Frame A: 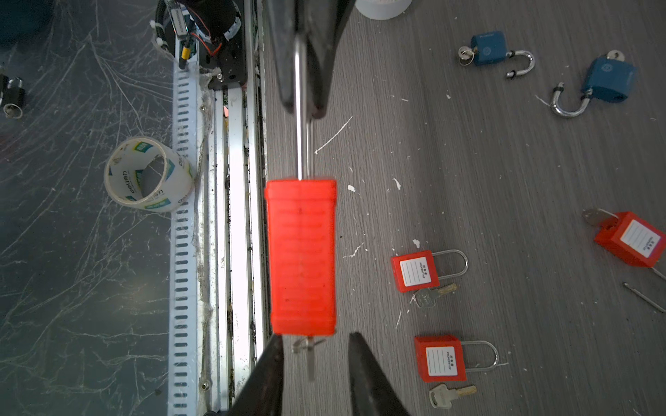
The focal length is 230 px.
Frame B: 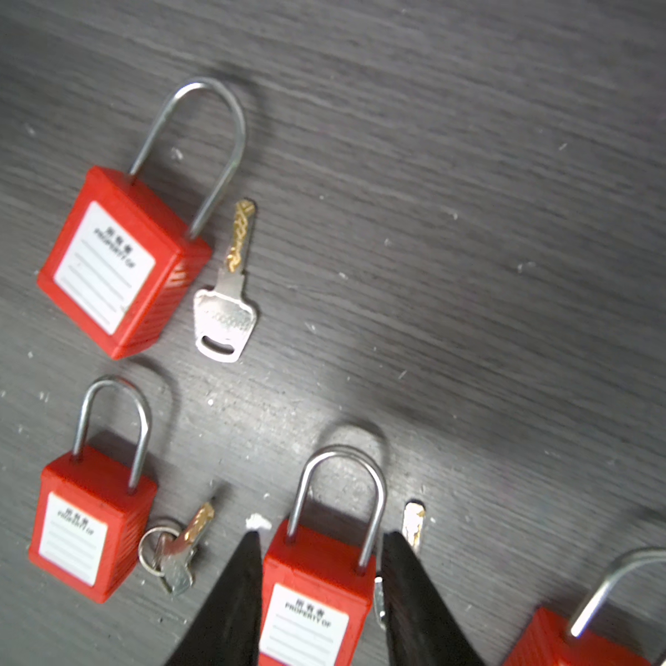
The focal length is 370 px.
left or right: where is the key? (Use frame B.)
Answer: Left
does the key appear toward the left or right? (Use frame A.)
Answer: Right
